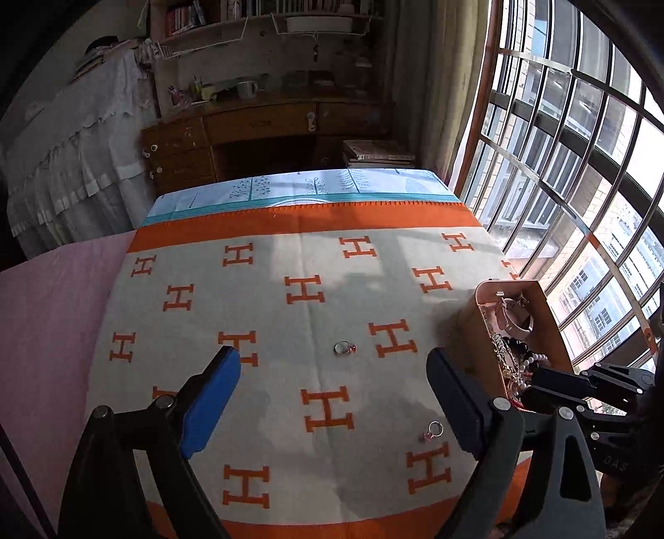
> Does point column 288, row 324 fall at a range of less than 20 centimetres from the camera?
no
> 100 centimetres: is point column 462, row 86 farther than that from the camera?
no
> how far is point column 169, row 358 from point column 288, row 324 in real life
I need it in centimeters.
15.1
